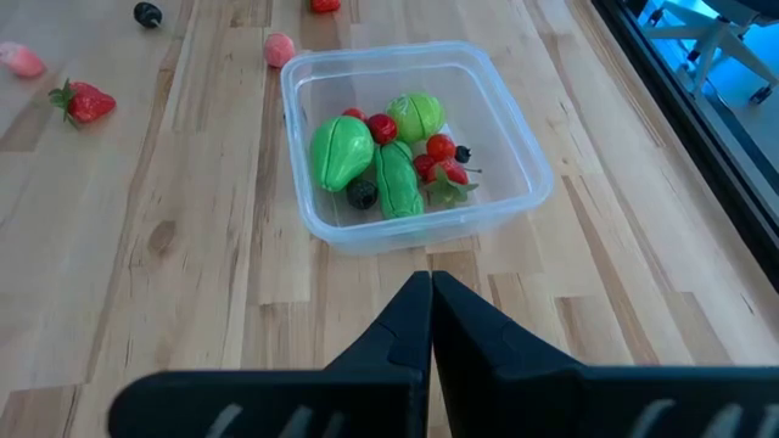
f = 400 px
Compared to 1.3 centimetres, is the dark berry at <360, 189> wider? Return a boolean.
true
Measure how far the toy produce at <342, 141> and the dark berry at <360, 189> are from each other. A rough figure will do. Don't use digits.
four centimetres
